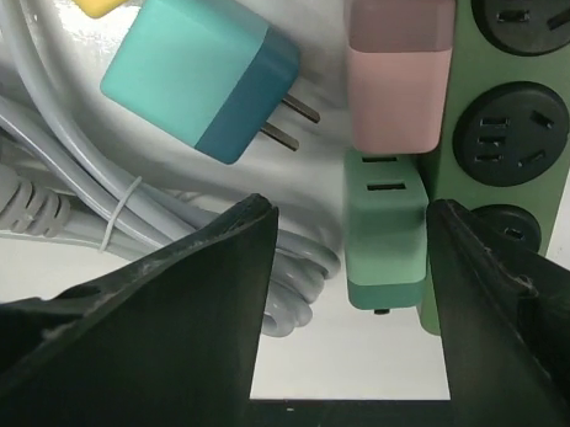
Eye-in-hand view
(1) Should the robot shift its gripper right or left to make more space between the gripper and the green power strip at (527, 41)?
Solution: left
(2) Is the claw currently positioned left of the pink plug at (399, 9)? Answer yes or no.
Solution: Yes
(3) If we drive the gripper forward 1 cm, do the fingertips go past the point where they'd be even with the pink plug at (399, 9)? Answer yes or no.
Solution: No
